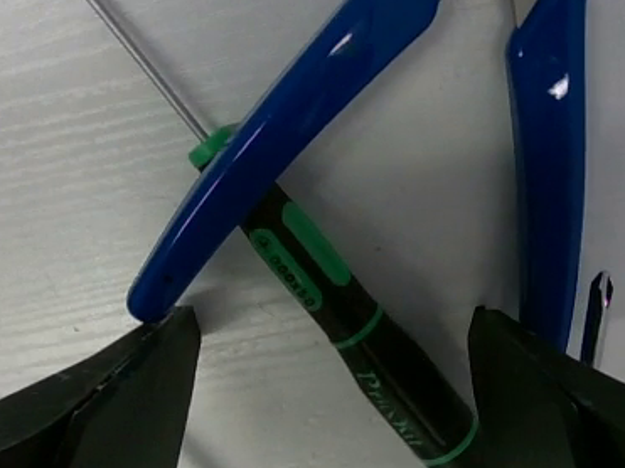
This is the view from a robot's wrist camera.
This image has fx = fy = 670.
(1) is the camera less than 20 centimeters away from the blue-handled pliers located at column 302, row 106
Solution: Yes.
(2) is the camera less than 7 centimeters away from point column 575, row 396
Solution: No.
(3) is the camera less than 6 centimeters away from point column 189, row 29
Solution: No.
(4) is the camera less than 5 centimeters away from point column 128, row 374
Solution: No.
